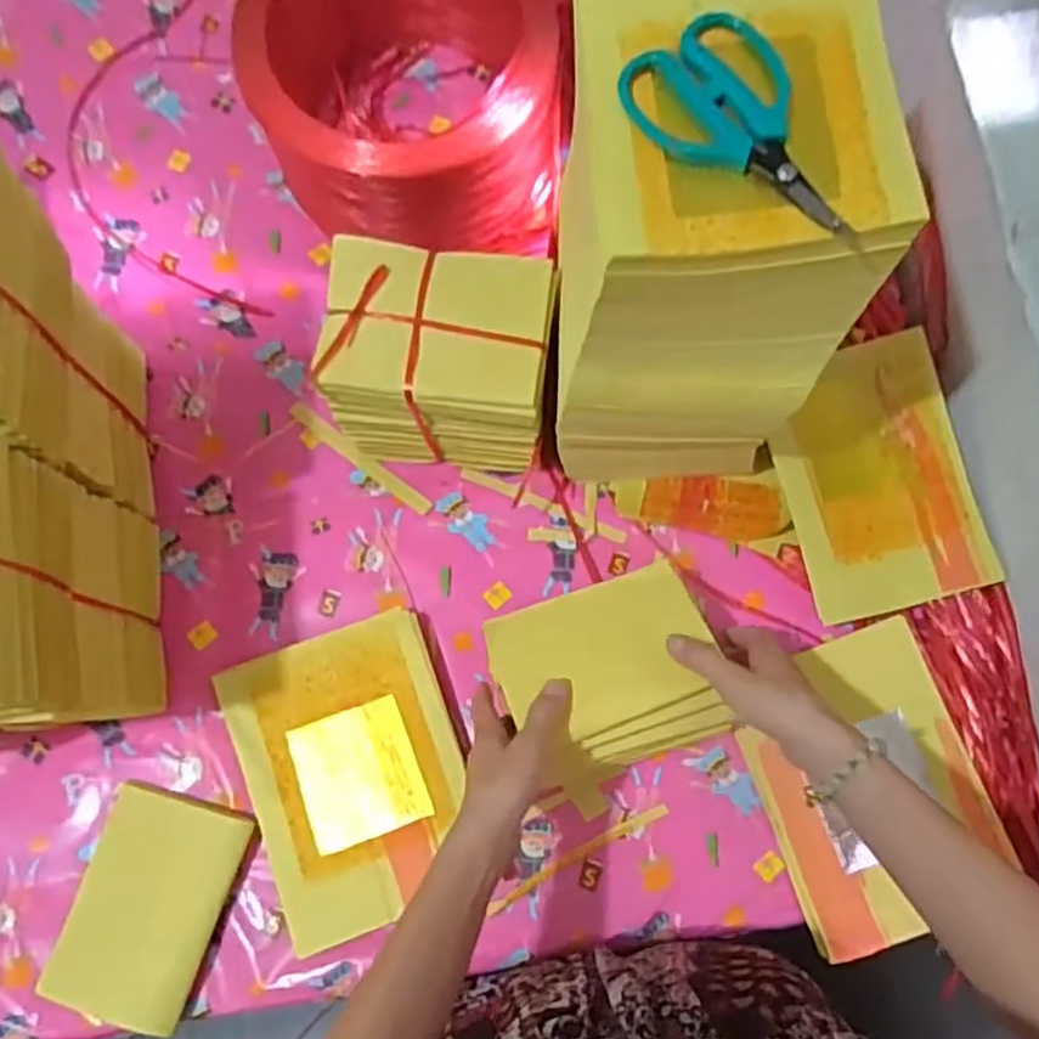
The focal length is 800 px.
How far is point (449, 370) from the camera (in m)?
0.58
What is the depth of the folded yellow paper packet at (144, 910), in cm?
61.9
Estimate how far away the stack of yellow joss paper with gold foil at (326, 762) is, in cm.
63.8
